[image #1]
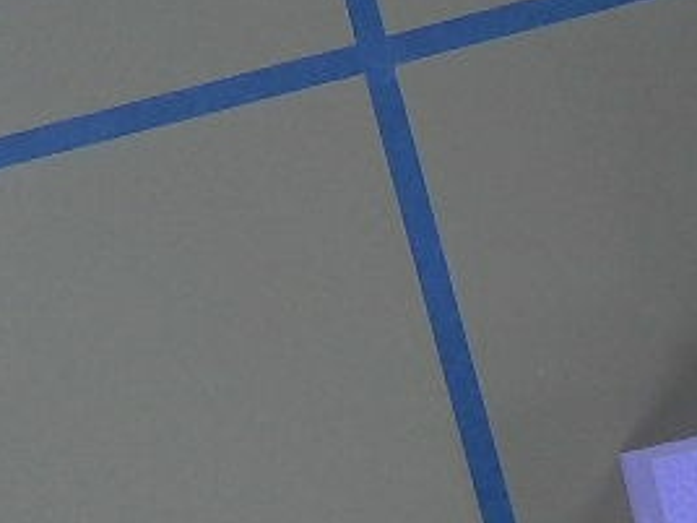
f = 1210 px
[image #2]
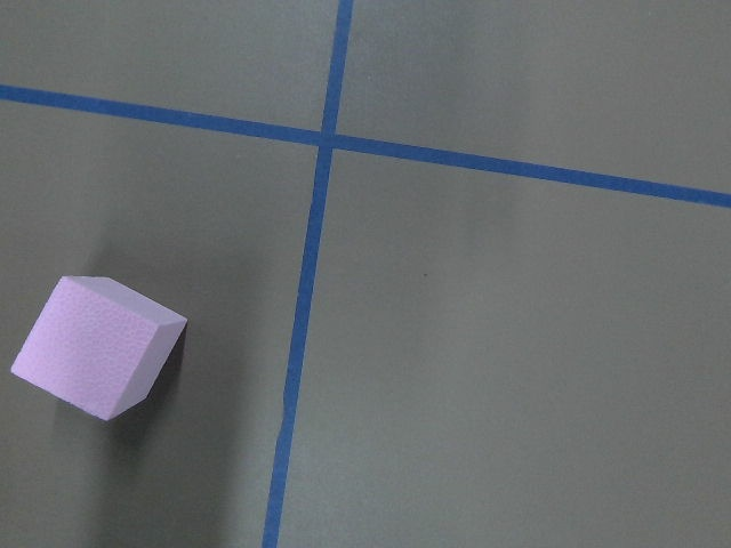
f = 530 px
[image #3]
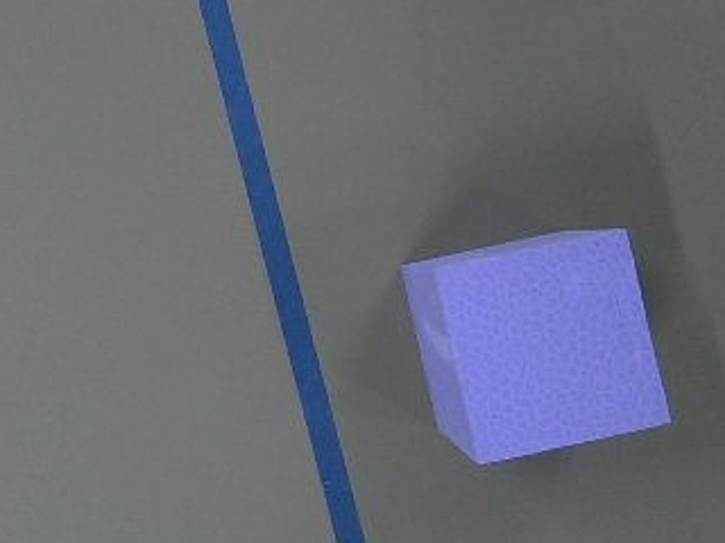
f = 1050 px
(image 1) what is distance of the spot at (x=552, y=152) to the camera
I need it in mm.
394 mm
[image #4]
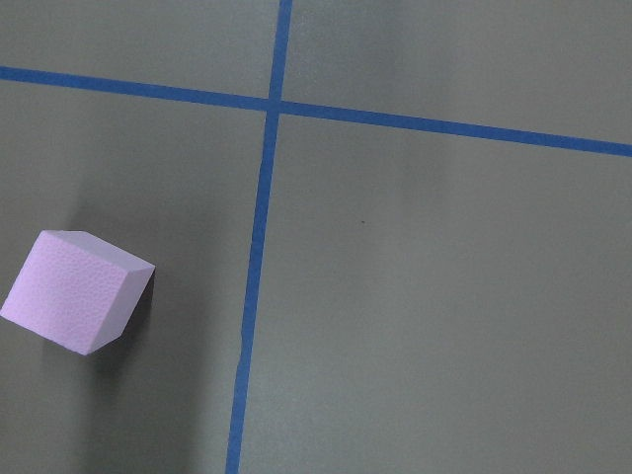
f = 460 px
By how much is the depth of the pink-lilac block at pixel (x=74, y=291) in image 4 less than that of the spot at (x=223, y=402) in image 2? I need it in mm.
71 mm
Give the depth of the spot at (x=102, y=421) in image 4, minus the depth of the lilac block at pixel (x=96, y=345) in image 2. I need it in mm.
58 mm
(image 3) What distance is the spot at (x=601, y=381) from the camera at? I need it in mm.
333 mm
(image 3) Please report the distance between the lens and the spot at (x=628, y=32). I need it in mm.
398 mm
